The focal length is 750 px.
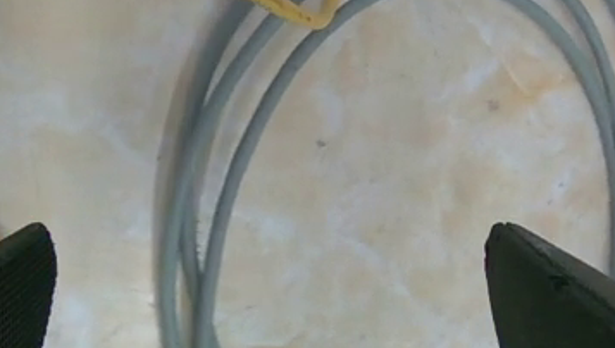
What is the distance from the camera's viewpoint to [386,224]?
351 millimetres

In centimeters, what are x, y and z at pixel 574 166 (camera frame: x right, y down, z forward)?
(14.3, -0.5, 40.8)

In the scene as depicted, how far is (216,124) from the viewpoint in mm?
299

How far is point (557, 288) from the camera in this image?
116 millimetres

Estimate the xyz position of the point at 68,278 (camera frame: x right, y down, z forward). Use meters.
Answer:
(-0.091, 0.039, 0.279)

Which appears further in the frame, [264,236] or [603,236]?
[603,236]

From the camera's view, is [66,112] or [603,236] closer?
[66,112]

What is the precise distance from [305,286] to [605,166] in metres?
0.20

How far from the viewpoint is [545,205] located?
401 millimetres

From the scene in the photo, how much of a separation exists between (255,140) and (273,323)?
8.1 centimetres

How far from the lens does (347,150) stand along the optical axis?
1.097 feet

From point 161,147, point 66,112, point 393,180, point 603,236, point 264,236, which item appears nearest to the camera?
point 66,112

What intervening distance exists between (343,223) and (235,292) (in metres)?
0.06

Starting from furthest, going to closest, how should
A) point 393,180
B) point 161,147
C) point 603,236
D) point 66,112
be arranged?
point 603,236, point 393,180, point 161,147, point 66,112

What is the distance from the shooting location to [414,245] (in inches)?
14.18

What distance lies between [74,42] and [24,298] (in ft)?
0.53

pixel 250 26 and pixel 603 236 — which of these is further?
pixel 603 236

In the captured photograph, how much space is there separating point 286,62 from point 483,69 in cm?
11.0

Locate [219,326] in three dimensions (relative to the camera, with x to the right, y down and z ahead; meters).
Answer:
(-0.037, 0.064, 0.315)

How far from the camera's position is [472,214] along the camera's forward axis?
0.38 m

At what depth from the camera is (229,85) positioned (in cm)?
29.8

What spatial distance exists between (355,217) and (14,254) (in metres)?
0.23

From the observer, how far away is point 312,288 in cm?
33.5
